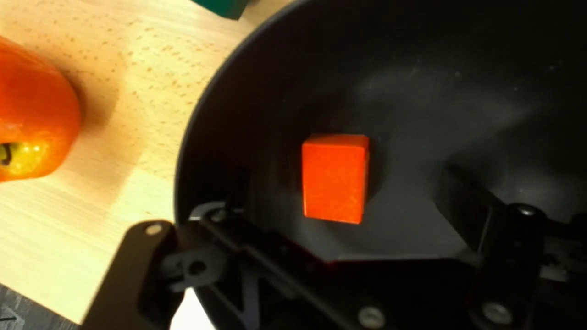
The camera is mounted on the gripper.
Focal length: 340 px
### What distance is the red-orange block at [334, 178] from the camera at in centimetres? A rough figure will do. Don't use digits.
fifteen centimetres

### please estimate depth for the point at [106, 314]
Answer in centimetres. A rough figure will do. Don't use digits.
seven centimetres

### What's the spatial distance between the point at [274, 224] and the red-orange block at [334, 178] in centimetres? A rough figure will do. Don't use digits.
four centimetres

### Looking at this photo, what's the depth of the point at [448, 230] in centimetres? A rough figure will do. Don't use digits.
seventeen centimetres

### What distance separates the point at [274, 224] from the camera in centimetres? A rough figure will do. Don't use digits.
seventeen centimetres

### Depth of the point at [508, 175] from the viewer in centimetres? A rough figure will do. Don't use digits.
fifteen centimetres

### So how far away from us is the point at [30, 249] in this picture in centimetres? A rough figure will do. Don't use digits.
twenty-eight centimetres

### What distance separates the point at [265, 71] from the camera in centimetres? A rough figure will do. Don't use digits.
thirteen centimetres

